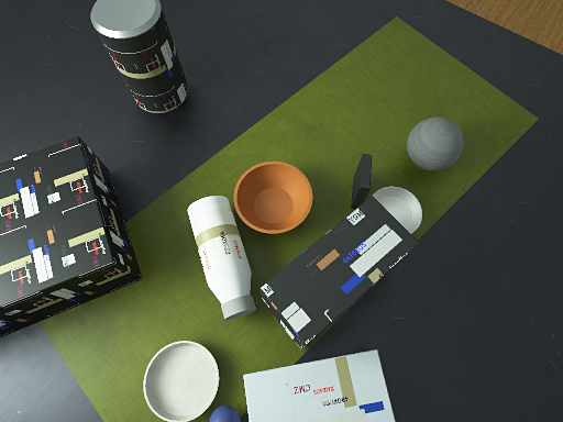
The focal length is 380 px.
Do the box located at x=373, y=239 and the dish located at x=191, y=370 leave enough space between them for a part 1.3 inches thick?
Yes.
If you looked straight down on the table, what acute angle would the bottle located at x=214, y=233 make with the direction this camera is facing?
19 deg.
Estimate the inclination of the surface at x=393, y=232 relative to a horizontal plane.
0 deg.
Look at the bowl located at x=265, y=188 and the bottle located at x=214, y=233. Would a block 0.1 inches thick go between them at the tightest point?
Yes.
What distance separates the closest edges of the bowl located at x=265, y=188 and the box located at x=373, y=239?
1.3 inches.
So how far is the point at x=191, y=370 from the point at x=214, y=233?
5.0 inches.
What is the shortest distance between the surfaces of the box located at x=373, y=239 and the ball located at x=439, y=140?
3.8 inches.
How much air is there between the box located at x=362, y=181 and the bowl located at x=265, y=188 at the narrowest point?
1.7 inches.
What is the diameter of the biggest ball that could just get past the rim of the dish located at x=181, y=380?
2.5 inches.
